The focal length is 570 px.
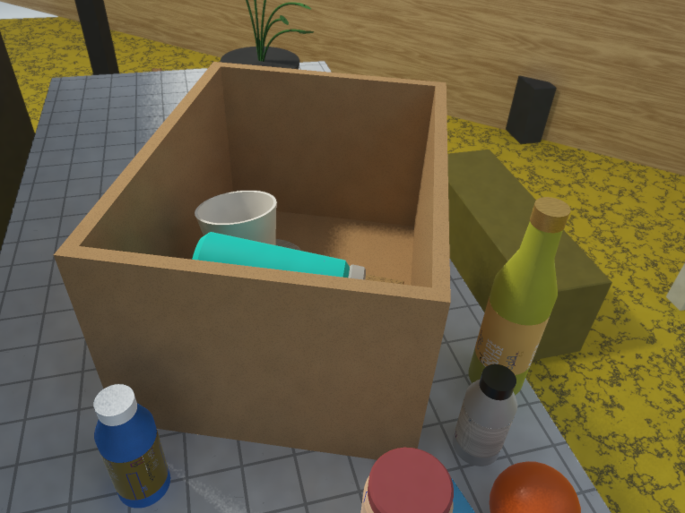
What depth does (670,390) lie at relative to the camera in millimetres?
1806

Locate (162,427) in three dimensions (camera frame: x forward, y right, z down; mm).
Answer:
(565, -179, 171)

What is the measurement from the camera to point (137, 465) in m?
0.47

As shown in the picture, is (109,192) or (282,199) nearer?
(109,192)

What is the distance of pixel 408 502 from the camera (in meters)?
0.38

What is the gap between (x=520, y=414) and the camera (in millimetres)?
598

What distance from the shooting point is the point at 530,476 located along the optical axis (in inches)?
18.37

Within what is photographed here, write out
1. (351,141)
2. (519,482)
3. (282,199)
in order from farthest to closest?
1. (282,199)
2. (351,141)
3. (519,482)

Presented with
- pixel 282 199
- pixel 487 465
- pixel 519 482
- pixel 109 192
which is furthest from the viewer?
pixel 282 199

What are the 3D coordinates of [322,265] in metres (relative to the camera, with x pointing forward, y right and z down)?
(0.500, -0.018, 0.008)

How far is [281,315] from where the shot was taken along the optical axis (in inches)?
17.33

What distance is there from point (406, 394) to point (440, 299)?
4.44 inches

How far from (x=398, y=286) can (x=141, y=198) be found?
0.27m

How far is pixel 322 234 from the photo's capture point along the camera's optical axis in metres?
0.82

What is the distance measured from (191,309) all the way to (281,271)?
8.3 cm

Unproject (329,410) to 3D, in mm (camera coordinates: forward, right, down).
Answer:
(510, -12, 139)

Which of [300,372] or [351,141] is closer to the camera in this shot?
[300,372]

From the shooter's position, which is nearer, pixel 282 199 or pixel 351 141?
pixel 351 141

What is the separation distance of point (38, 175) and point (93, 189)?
0.10 meters

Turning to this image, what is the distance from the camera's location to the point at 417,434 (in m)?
0.52

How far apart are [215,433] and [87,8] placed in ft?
4.41

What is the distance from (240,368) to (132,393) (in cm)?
8.9

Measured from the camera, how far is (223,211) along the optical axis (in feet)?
2.09
